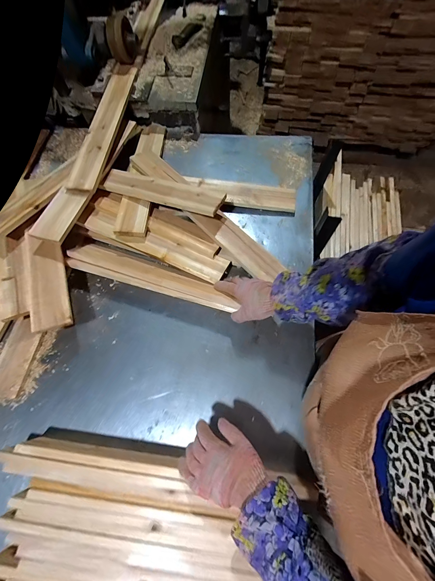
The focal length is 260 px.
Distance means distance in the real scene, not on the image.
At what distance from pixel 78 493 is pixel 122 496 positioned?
8.0 cm

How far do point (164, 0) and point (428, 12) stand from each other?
1078 millimetres

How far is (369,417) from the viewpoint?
0.598 ft

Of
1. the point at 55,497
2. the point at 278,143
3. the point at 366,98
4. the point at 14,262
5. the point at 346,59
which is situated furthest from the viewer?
the point at 366,98

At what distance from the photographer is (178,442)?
1.769ft

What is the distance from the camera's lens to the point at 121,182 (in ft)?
2.35

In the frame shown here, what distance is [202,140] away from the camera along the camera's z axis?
0.89m

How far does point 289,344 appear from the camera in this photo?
613 mm

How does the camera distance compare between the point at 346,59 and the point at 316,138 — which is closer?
the point at 346,59

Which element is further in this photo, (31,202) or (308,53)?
(308,53)

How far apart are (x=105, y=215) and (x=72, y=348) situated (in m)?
0.36

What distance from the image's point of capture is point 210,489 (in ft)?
1.29

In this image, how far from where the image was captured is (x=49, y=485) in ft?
1.50

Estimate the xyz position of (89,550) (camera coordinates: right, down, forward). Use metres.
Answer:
(-0.210, 0.427, 0.420)

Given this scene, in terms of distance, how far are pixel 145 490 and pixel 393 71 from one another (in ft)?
6.10

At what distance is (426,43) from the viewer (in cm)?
112.8

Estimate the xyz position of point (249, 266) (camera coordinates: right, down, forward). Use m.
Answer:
(0.081, -0.059, 0.636)

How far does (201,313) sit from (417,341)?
0.50 m

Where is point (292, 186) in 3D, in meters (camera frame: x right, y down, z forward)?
(0.230, -0.320, 0.786)

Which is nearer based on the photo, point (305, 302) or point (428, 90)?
point (305, 302)

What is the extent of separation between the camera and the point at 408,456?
0.611 feet

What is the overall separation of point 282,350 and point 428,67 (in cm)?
154.5

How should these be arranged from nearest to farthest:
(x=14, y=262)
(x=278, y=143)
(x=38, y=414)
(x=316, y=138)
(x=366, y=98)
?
(x=38, y=414) → (x=14, y=262) → (x=278, y=143) → (x=366, y=98) → (x=316, y=138)
